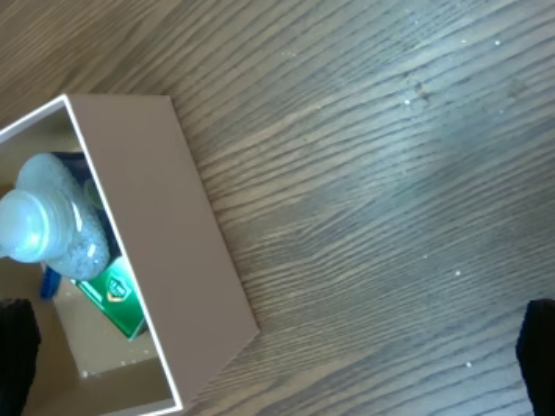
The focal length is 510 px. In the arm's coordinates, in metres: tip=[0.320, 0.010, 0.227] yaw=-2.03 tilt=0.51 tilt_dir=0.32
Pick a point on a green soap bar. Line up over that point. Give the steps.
Green soap bar: pixel (110, 288)
Going straight down, the gripper lands at: (413, 174)
Offset right in the image ≈ -0.212 m
Offset up in the image ≈ -0.094 m
Image right, in the arm's axes = (cos(yaw), sin(yaw)) = (cos(-2.03), sin(-2.03)) = (-0.443, -0.896)
Image up, in the arm's axes = (-sin(yaw), cos(yaw)) = (0.896, -0.443)
Move = offset right × image right + offset up × image up = -0.212 × (-0.443, -0.896) + (-0.094) × (0.896, -0.443) = (0.010, 0.232) m
Target = tip + move = (0.320, 0.010) + (0.010, 0.232) = (0.330, 0.242) m
Length of the move = √(0.010² + 0.232²) = 0.232 m
Already lined up (within 0.02 m)? 0.232 ≥ 0.02, so no
